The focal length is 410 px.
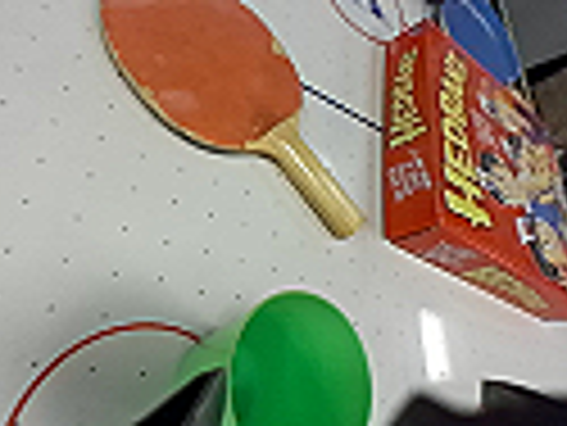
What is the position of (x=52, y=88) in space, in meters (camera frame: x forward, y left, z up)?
(0.244, 0.137, 0.074)

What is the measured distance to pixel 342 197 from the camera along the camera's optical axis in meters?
0.319

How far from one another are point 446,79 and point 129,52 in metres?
0.318

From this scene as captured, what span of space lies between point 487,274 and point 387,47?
10.90 inches

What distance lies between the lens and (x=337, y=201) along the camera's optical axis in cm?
31.7

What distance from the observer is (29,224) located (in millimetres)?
213

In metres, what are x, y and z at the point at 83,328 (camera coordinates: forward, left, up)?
(0.211, 0.102, -0.059)

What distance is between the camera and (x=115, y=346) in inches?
8.52

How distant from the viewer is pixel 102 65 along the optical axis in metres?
0.268

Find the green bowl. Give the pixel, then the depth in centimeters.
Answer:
[297, 364], 23.1 centimeters

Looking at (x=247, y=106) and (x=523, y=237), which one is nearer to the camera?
(x=247, y=106)

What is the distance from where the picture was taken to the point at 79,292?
8.47 inches

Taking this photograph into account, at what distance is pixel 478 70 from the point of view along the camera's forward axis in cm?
49.1

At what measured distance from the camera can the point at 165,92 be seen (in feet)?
0.901

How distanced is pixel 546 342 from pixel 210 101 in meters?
0.457

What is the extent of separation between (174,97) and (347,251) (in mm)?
176

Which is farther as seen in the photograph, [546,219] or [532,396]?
[546,219]

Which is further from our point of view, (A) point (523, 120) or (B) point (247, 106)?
(A) point (523, 120)
